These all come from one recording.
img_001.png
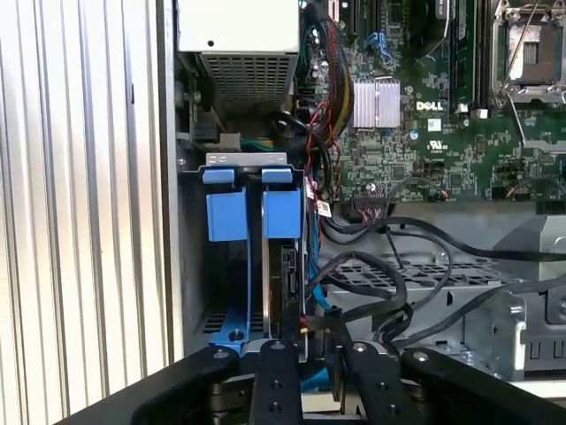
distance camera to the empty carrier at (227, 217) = 7.6 inches.
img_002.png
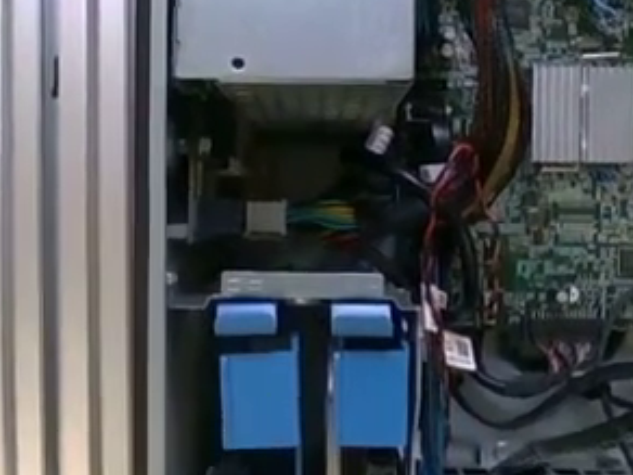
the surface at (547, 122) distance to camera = 14.3 inches.
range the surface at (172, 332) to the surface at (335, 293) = 1.8 inches.
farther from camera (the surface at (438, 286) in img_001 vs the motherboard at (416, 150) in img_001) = The motherboard at (416, 150) in img_001.
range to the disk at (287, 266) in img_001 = 8.0 inches.
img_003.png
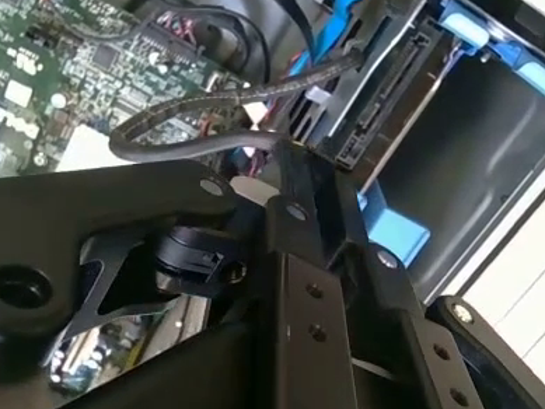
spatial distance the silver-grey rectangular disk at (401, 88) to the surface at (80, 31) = 8.0 inches.
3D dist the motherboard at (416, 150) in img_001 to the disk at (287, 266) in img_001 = 8.1 inches.
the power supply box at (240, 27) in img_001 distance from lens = 7.0 inches.
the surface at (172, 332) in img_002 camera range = 9.2 inches.
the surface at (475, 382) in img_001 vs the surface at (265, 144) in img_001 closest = The surface at (475, 382) in img_001.
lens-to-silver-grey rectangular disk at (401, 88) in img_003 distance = 7.9 inches.
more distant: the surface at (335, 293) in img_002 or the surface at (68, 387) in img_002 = The surface at (68, 387) in img_002.
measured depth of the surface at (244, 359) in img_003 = 3.3 inches.
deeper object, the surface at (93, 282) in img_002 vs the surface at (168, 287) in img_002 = The surface at (93, 282) in img_002.
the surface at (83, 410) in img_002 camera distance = 15.2 inches.
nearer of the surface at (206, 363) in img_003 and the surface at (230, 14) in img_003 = The surface at (206, 363) in img_003.
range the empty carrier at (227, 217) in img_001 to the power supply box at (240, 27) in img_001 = 3.9 inches.
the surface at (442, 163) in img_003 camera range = 10.7 inches.
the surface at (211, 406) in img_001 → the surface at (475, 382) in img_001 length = 2.8 inches.
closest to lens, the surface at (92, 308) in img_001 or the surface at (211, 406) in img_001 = The surface at (211, 406) in img_001.
